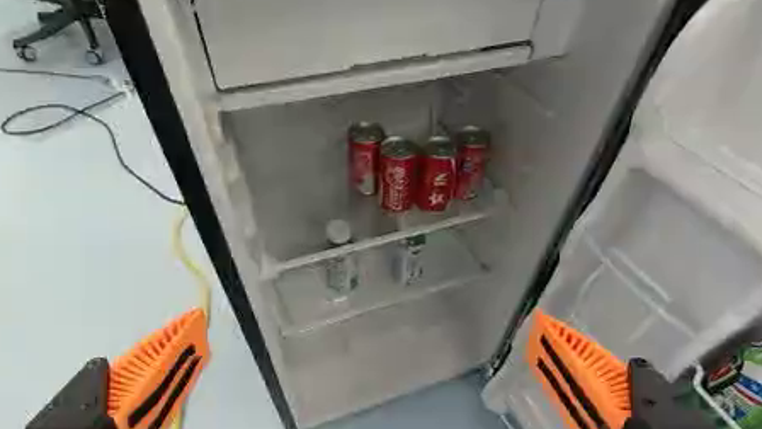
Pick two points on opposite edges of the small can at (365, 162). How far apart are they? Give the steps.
True span ≈ 10.7 cm
Endpoints: (365, 123), (365, 194)
Apparent span = 194 − 123 = 71 px
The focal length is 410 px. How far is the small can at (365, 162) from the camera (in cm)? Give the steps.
Distance from the camera = focal length × true span ÷ apparent span = 410 × 10.7 ÷ 71 = 61.8 cm
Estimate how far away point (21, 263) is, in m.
1.03
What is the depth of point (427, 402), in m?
0.81
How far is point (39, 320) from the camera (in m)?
0.92
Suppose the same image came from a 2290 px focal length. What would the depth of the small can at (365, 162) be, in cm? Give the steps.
Distance from the camera = focal length × true span ÷ apparent span = 2290 × 10.7 ÷ 71 = 345.1 cm
